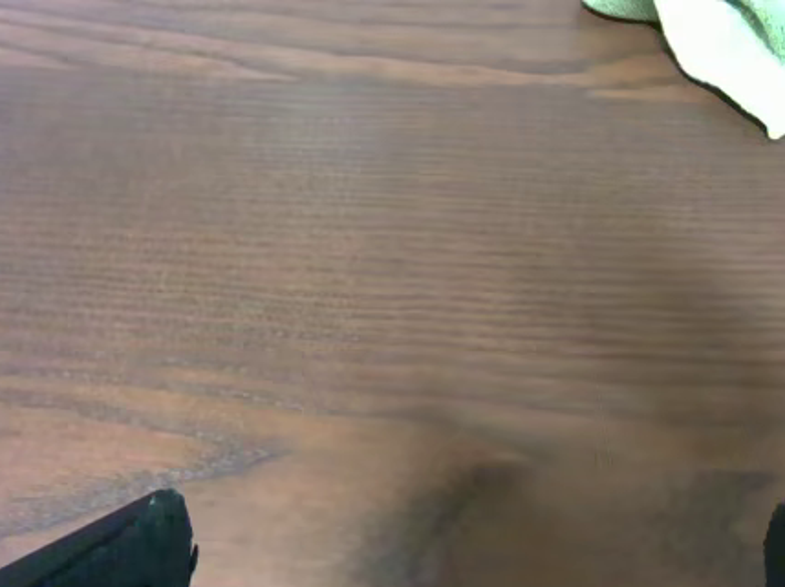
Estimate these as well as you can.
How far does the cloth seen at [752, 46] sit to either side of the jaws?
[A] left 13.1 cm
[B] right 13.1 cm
B
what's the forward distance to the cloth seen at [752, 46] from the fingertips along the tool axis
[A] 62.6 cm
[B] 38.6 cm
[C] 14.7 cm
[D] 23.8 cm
D
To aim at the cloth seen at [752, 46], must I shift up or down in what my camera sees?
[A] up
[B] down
A
